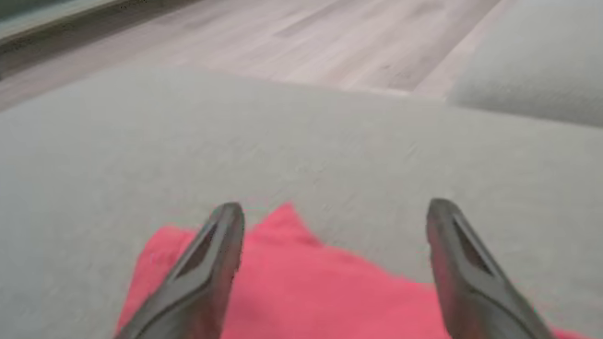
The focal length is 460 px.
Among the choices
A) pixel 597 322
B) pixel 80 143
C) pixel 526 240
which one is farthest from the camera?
pixel 80 143

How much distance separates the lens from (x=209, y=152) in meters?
0.344

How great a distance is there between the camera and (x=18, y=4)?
1.890 m

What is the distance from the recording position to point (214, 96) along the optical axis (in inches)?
17.67

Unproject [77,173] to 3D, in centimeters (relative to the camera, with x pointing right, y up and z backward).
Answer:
(-16.7, -0.3, -34.8)

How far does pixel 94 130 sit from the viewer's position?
41.5 cm

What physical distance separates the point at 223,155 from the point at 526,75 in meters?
0.351

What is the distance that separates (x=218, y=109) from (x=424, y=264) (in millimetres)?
263

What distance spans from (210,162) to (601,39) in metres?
0.461

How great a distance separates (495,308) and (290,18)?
2.027 m

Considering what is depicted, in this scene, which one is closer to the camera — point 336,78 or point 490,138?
point 490,138

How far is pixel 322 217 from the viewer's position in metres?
0.258

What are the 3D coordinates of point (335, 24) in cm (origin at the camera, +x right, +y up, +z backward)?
(13.7, 58.7, -184.2)

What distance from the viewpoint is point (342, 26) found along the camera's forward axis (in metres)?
1.809

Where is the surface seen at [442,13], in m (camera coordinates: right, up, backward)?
(0.565, 0.629, -1.805)

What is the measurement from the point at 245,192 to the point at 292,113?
0.386 ft

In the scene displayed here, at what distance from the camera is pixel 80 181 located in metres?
0.340

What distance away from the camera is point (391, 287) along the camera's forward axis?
6.56 inches

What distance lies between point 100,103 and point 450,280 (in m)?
0.464

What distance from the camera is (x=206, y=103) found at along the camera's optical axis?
437mm

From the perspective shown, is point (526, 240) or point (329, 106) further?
point (329, 106)

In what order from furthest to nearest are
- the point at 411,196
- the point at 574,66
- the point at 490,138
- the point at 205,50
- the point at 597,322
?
1. the point at 205,50
2. the point at 574,66
3. the point at 490,138
4. the point at 411,196
5. the point at 597,322

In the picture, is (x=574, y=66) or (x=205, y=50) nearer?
(x=574, y=66)
